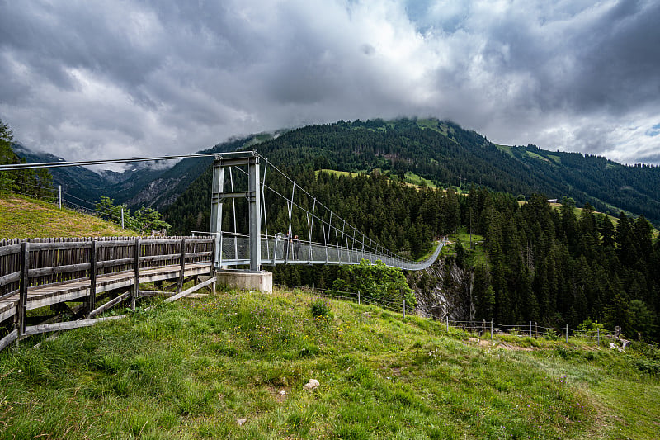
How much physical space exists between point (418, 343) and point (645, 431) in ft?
15.2

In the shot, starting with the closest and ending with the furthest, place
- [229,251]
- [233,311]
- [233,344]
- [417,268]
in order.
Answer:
[233,344]
[233,311]
[229,251]
[417,268]

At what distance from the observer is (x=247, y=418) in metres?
3.95

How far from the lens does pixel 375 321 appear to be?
11.8 meters

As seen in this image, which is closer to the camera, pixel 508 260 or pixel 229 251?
pixel 229 251

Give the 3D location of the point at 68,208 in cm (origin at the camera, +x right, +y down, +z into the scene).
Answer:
(-1863, -82, 2153)

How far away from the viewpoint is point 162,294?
318 inches

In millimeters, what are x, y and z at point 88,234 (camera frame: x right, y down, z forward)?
(-11931, 734, 14922)

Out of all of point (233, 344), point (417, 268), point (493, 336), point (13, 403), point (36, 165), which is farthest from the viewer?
point (417, 268)

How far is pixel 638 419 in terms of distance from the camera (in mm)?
5844

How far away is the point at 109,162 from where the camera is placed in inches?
245

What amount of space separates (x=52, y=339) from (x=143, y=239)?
3.36 metres

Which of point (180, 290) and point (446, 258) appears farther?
point (446, 258)

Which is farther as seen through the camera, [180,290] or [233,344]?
[180,290]

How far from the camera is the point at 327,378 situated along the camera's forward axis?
554cm

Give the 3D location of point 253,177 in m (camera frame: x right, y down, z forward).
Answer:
(-3.13, -1.72, 12.36)

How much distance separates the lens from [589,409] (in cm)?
574

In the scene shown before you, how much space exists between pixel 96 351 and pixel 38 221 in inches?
603

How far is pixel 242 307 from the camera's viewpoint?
833cm

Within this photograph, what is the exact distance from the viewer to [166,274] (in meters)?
8.16

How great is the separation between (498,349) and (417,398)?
728 centimetres

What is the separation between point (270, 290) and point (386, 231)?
228 feet

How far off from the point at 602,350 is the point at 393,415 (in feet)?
61.7
